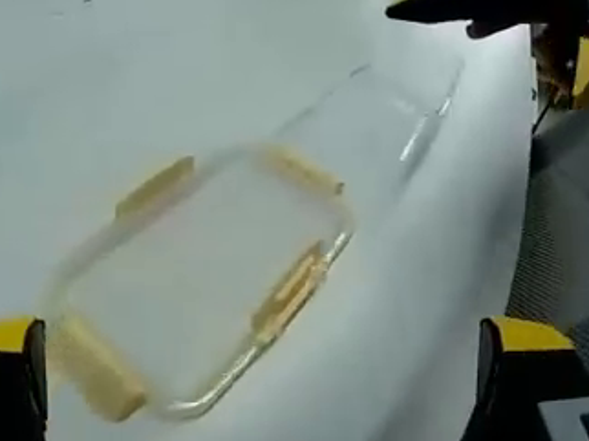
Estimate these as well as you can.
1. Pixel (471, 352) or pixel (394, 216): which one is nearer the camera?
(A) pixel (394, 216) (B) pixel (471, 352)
B
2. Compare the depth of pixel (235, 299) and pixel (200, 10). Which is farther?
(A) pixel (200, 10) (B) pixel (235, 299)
A
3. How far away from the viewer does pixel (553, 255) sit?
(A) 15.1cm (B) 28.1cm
B
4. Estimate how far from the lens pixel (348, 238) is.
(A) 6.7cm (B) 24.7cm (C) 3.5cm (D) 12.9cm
B
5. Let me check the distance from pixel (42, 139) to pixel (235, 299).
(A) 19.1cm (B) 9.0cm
A
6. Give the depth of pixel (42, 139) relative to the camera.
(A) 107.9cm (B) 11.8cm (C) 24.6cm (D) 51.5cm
C
